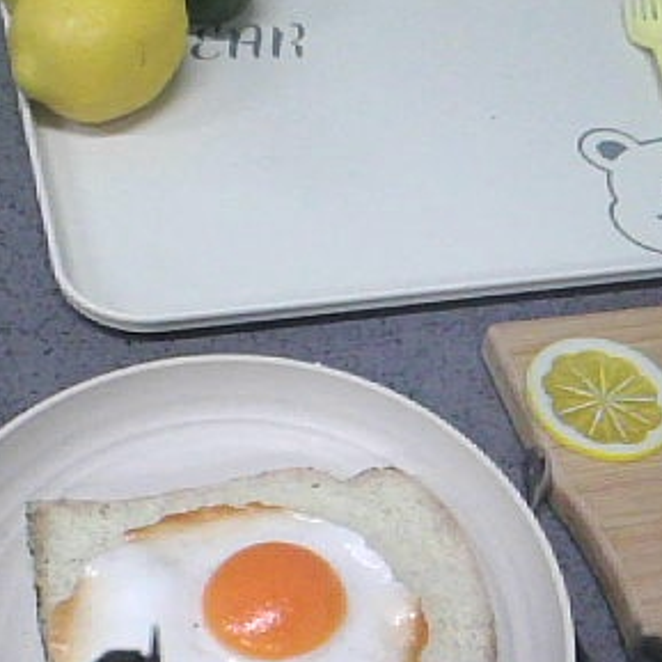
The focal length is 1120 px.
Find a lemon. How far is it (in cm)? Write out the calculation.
Position in the image: (97, 28)
Edges: (10, 38), (186, 38)
Size in the image = 186 - 10 = 176 px
Real size: about 7.2 cm
Distance = focal length * real size / size in the image = 1120 * 7.2 / 176 = 45.8 cm
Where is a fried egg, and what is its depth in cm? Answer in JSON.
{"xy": [285, 624], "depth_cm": 32.7}
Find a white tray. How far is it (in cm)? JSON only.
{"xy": [422, 127], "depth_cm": 54.1}
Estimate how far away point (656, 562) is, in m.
0.379
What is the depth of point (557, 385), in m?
0.418
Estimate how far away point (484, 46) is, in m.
0.593
